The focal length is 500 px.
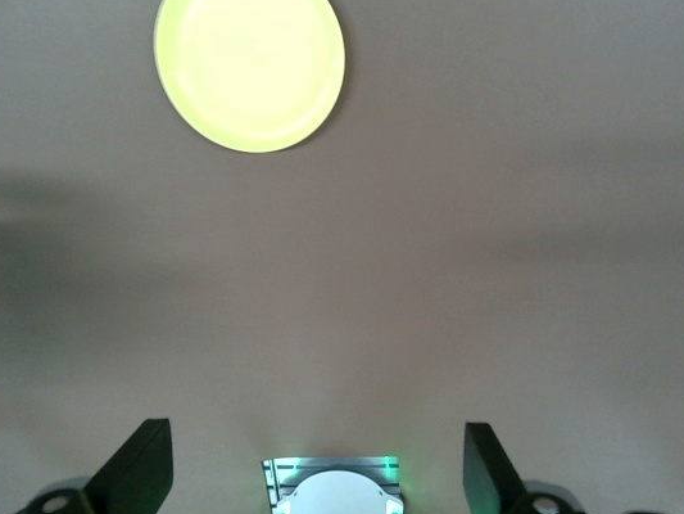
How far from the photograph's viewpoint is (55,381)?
67.7 cm

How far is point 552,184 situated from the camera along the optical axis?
0.530m

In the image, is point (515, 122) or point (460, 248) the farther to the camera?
point (460, 248)

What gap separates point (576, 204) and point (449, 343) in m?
0.222

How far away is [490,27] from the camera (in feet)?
1.554

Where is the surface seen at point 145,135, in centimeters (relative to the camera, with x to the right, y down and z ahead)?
(-21.1, -13.1, 53.7)

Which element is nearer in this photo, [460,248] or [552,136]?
[552,136]

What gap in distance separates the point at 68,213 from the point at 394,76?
1.313ft

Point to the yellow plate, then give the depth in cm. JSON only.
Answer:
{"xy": [249, 52], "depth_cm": 49.4}

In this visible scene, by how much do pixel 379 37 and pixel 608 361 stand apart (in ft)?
1.566

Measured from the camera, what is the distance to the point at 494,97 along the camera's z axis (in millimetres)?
499

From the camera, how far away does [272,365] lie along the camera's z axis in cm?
64.6

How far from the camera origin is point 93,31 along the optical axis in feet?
1.634

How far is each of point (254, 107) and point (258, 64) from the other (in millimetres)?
42

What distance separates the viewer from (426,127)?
0.515 m

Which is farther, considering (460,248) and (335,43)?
(460,248)

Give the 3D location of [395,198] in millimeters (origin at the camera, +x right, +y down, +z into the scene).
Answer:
(60, -65, 548)

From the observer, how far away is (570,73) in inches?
19.10
